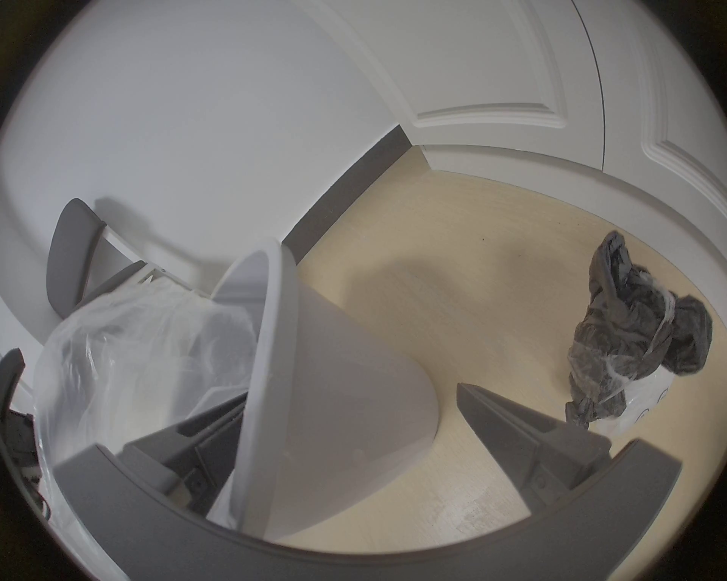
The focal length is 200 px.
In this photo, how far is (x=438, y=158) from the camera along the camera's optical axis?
39.5 cm

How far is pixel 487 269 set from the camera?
0.262 metres

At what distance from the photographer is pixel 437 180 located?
42.4 centimetres

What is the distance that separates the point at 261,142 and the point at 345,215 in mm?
336

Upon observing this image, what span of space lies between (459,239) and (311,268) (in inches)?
16.65

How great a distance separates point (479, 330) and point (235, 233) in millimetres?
654

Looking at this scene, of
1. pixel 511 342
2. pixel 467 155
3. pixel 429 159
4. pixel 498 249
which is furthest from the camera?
pixel 429 159

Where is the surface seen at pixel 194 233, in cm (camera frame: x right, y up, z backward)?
(-50.1, 17.0, -45.6)

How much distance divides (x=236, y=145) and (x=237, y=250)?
0.313 m

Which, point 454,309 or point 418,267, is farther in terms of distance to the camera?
point 418,267

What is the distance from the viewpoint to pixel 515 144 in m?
0.199

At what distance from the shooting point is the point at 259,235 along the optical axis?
0.556 metres

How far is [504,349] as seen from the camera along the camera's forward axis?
20.2 centimetres

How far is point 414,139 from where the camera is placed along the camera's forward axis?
1.228 ft

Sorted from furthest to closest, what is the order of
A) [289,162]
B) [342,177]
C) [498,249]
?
[342,177] > [289,162] > [498,249]

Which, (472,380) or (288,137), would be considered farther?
(288,137)

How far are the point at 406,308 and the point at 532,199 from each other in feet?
0.966

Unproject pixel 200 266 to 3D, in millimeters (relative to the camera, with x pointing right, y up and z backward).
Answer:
(-522, 80, -511)

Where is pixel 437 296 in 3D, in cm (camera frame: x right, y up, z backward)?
(11.6, -0.9, -29.5)

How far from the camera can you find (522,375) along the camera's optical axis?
0.176 meters

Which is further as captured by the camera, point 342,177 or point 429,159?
point 342,177

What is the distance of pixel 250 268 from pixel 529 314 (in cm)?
31.3

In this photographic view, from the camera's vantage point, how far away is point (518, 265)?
233mm
